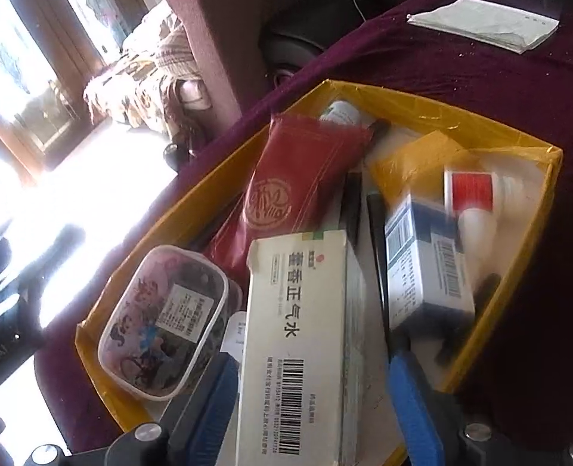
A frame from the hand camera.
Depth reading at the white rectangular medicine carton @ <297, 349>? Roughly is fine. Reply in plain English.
About 0.12 m from the camera.
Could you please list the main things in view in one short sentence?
A yellow-edged container holds cartons, a dark red packet, a clear plastic container, dark stick-like items and a red-and-white object.
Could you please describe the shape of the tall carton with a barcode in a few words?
A long rectangular box
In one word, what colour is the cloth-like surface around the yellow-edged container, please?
Purple
